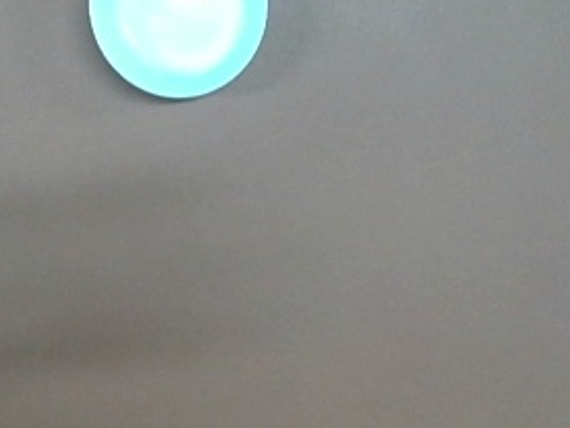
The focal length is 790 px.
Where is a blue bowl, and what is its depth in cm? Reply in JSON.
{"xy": [179, 1], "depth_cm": 55.5}
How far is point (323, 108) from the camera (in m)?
0.583
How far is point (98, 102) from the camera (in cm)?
57.9
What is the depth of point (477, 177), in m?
0.601
